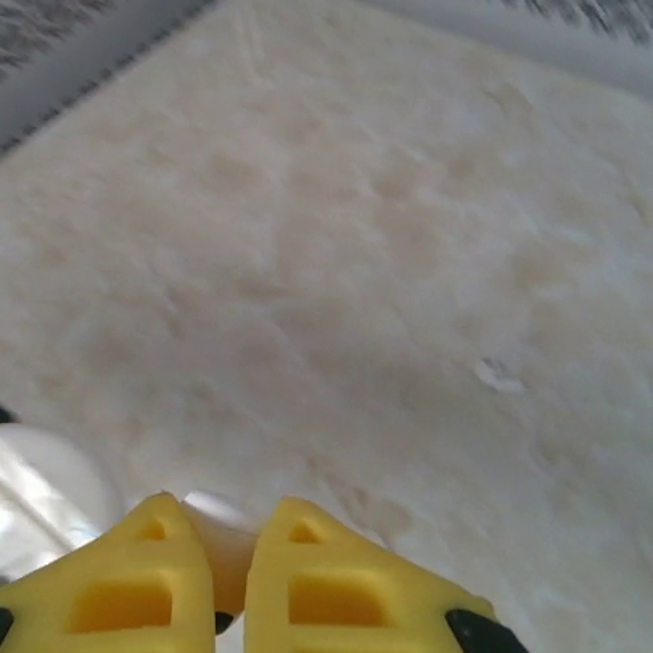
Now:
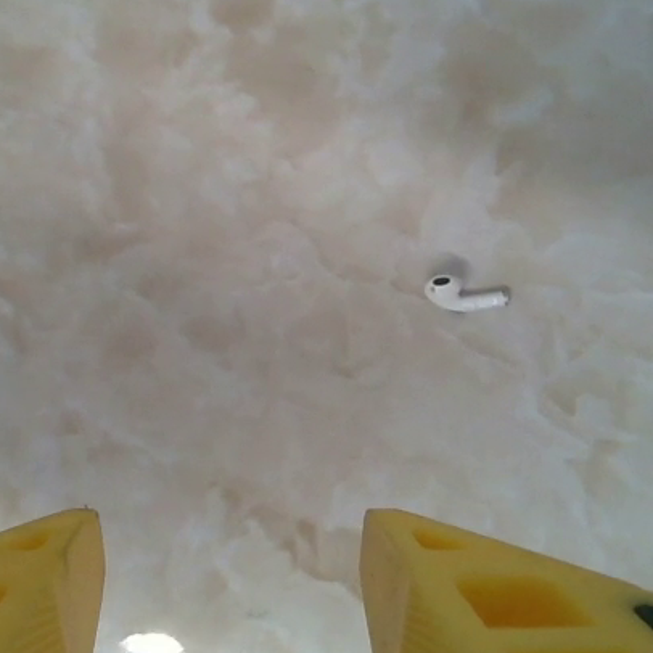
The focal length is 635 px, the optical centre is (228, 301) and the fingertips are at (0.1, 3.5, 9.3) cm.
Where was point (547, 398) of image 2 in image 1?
[538, 452]
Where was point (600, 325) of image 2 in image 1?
[578, 417]
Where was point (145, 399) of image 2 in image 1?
[263, 389]
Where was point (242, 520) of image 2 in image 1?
[315, 480]
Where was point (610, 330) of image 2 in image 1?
[584, 421]
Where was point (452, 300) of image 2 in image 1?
[491, 378]
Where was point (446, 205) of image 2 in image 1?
[496, 328]
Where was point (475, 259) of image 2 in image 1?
[508, 363]
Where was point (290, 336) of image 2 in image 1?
[377, 376]
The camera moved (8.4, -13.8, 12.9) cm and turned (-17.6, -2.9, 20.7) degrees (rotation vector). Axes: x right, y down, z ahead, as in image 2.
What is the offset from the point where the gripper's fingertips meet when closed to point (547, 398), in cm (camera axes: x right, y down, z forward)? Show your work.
In image 1: (538, 452)
Lens distortion: small
Corrected for the turn = (538, 452) rotated by (17.6, 2.9, -20.7) degrees = (578, 131)
Parallax in y = 131 − 398 = -267 px
Pixels from centre = 131 − 301 = -170 px
Depth = (focal length × move down − pixels from centre × move ahead) / parallax = (635 × (-13.8) − (-170) × 12.9) / (-267) = (-8763 − (-2193)) / (-267) = -6570 / (-267) = 24.6 cm
Right of the camera = (x − centre x) × depth / focal length = (547 − 228) × 24.6 / 635 = 12.4 cm
Down from the camera = (y − centre y) × depth / focal length = (398 − 301) × 24.6 / 635 = 3.8 cm
From the fingertips = (right, down, depth) − fingertips = (12.4, 3.8, 24.6) − (0.1, 3.5, 9.3) = (12.3, 0.3, 15.3) cm
Would closing now pinch that exact spot? no
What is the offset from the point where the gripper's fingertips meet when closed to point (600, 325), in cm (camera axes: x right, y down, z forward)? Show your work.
In image 1: (578, 417)
Lens distortion: small
Corrected for the turn = (578, 417) rotated by (17.6, 2.9, -20.7) degrees = (613, 80)
Parallax in y = 80 − 325 = -245 px
Pixels from centre = 80 − 301 = -221 px
Depth = (focal length × move down − pixels from centre × move ahead) / parallax = (635 × (-13.8) − (-221) × 12.9) / (-245) = (-8763 − (-2850.9)) / (-245) = -5912.1 / (-245) = 24.1 cm
Right of the camera ≈ 14.3 cm
Down from the camera ≈ 0.9 cm
From the fingertips = (right, down, depth) − fingertips = (14.3, 0.9, 24.1) − (0.1, 3.5, 9.3) = (14.2, -2.6, 14.8) cm
Would closing now pinch that exact spot? no
